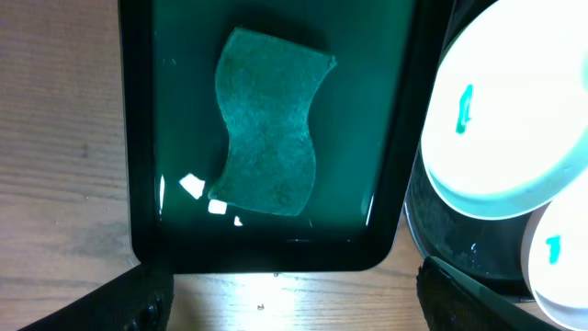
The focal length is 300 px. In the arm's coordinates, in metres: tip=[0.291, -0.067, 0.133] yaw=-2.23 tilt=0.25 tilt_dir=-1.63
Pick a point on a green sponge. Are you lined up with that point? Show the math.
Green sponge: pixel (267, 133)
Spot straight below the gripper: (260, 165)
Error right in the picture ≈ 0.005 m
Error up in the picture ≈ 0.021 m
Picture right, in the arm's axes = (cos(yaw), sin(yaw)) = (cos(-2.23), sin(-2.23)) = (-0.612, -0.790)
Picture up, in the arm's axes = (-sin(yaw), cos(yaw)) = (0.790, -0.612)
Move = error right * picture right + error up * picture up = 0.005 * (-0.612, -0.790) + 0.021 * (0.790, -0.612) = (0.014, -0.017) m
Goal = tip + move = (0.291, -0.067) + (0.014, -0.017) = (0.305, -0.084) m
Distance to move = sqrt(0.014^2 + (-0.017)^2) = 0.022 m
Lined up (within 0.02 m)? 0.022 >= 0.02, so no
